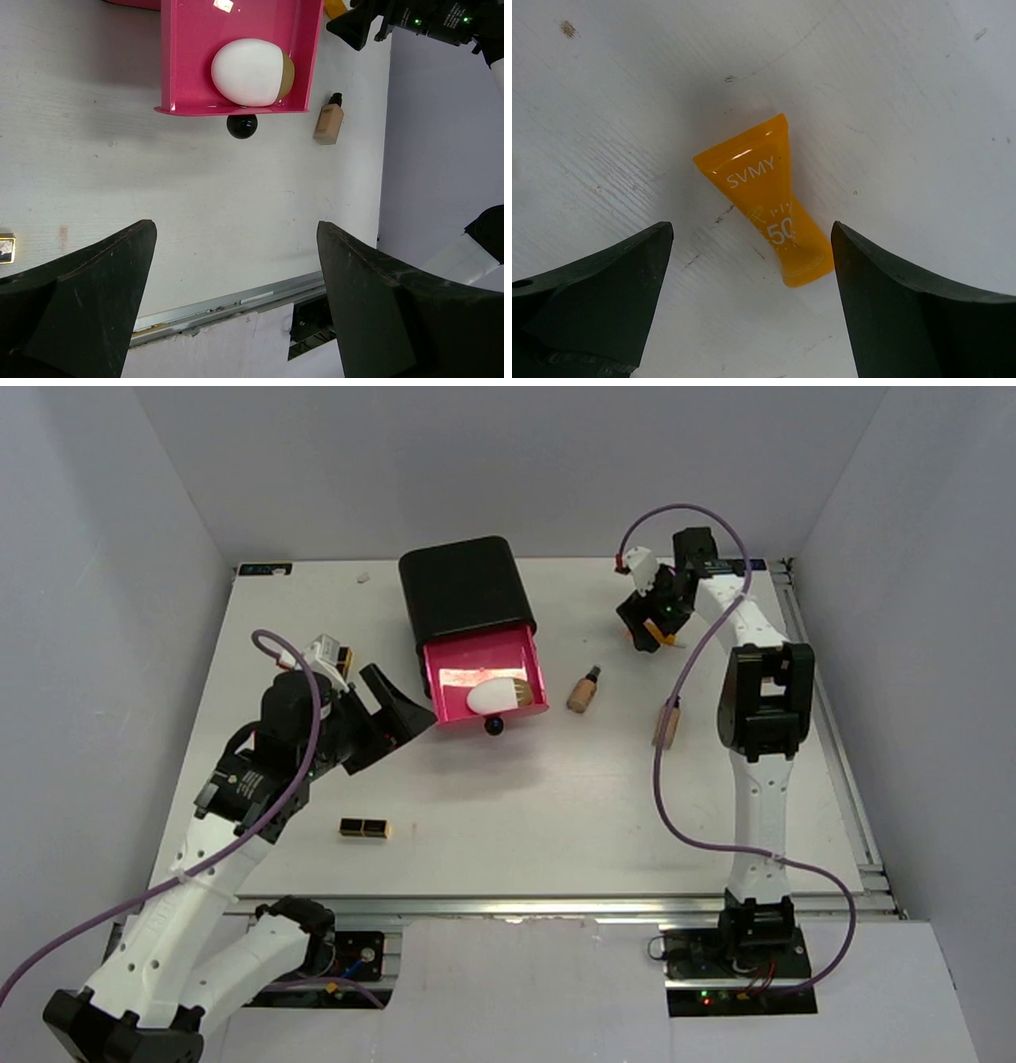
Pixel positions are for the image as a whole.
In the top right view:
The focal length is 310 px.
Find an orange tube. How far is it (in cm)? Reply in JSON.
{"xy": [766, 206], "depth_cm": 14.0}
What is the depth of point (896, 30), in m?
0.15
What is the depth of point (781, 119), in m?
0.14
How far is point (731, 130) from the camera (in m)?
0.15
